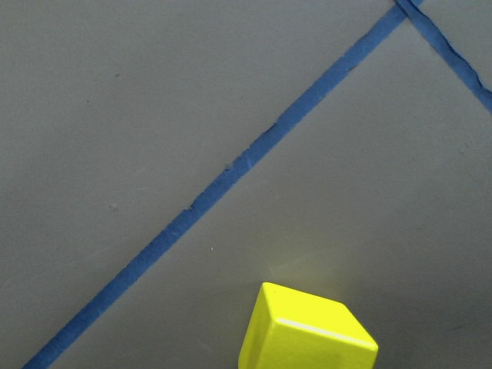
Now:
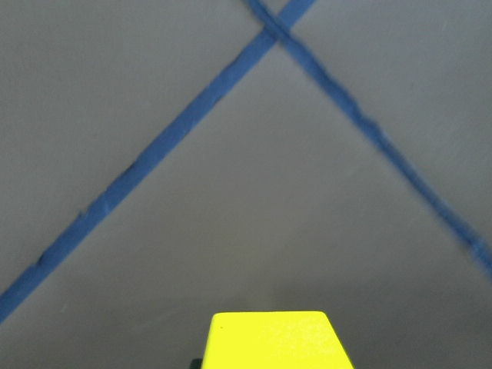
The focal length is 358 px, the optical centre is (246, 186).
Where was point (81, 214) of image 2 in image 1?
[227, 167]
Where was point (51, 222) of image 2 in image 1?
[203, 173]
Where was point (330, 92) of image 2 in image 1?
[454, 64]
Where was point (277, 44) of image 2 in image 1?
[408, 18]
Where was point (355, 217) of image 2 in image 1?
[470, 181]
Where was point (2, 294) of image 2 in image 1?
[159, 233]
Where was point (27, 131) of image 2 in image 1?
[185, 92]
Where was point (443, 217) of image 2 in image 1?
out of view
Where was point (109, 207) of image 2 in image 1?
[252, 163]
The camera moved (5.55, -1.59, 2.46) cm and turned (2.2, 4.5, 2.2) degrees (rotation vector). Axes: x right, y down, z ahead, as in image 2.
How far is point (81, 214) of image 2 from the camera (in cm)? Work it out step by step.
In image 1: (227, 167)
Lens distortion: small
Corrected for the turn = (227, 167) rotated by (-2.2, -4.5, -2.2) degrees = (198, 182)
Disparity in x = 198 - 81 = 117 px
Pixels from centre = 198 - 246 = -48 px
Depth = (focal length * move right - pixels from centre * move ahead) / disparity = (358 * 5.55 - (-48) * 2.46) / 117 = (1986.9 - (-118.08)) / 117 = 2104.98 / 117 = 18.0 cm
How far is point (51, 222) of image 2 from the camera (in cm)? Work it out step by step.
In image 1: (203, 173)
Lens distortion: small
Corrected for the turn = (203, 173) rotated by (-2.2, -4.5, -2.2) degrees = (174, 189)
Disparity in x = 174 - 51 = 123 px
Pixels from centre = 174 - 246 = -72 px
Depth = (focal length * move right - pixels from centre * move ahead) / disparity = (358 * 5.55 - (-72) * 2.46) / 123 = (1986.9 - (-177.12)) / 123 = 2164.02 / 123 = 17.6 cm
